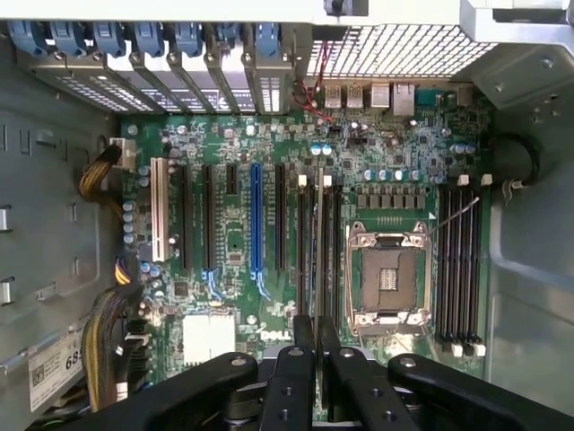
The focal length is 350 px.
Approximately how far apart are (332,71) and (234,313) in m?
0.214

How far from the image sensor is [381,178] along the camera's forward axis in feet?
0.984

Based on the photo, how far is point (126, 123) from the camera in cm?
30.0

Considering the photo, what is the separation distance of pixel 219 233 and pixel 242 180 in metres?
0.050

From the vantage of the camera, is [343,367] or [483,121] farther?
[483,121]

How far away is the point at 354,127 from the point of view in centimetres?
29.3

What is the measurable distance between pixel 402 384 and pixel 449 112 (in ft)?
0.897

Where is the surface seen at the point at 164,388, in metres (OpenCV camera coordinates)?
(-0.030, 0.041, 0.086)

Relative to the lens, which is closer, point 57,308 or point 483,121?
point 57,308

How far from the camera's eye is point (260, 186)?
299mm

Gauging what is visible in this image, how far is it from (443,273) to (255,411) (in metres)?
0.261

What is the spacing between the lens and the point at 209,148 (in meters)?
0.303

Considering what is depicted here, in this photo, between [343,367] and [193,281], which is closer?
[343,367]

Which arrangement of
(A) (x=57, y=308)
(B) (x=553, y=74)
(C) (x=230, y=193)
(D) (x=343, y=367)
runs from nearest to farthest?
(D) (x=343, y=367) < (B) (x=553, y=74) < (A) (x=57, y=308) < (C) (x=230, y=193)

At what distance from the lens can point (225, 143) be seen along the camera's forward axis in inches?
11.94

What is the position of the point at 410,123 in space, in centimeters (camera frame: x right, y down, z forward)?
(10.5, -8.1, 29.7)

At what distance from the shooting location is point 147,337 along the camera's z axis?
309 millimetres

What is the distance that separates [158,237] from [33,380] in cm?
12.5

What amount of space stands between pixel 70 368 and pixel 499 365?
1.113 feet

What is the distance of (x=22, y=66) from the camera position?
19.1 cm

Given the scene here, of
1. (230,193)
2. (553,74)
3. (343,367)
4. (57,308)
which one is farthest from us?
(230,193)

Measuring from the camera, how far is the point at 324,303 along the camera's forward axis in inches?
12.22

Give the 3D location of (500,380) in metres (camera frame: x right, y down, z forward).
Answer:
(0.183, 0.138, 0.299)
